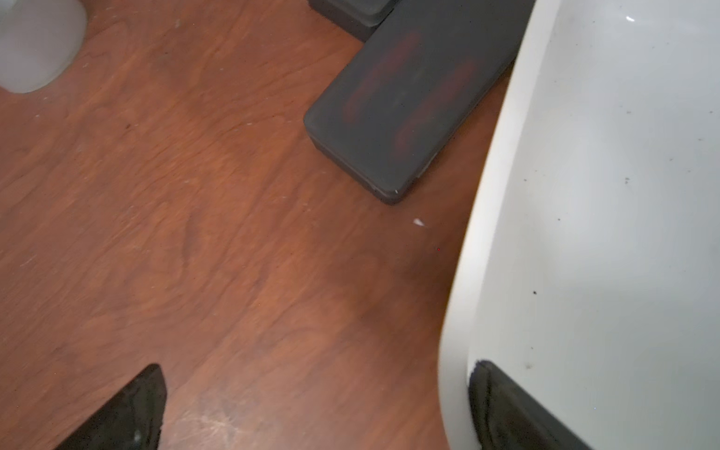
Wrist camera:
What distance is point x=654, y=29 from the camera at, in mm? 185 millimeters
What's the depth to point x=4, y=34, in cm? 19.0 centimeters
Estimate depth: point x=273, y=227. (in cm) 18.4 centimeters
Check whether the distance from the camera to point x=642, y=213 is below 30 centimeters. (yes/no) yes
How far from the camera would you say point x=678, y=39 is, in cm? 18.4 centimeters
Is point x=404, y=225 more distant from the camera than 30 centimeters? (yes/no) no
